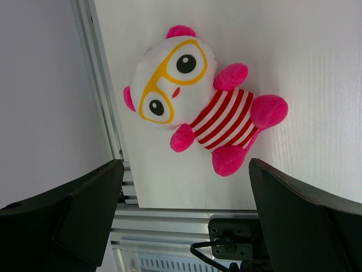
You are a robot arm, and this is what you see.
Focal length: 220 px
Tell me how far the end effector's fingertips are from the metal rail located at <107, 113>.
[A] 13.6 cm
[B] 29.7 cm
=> [B] 29.7 cm
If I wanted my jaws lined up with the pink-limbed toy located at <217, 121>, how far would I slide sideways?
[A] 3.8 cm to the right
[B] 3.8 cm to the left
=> [A] 3.8 cm to the right
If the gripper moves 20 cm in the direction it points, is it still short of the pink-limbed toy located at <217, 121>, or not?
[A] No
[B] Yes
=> [A] No
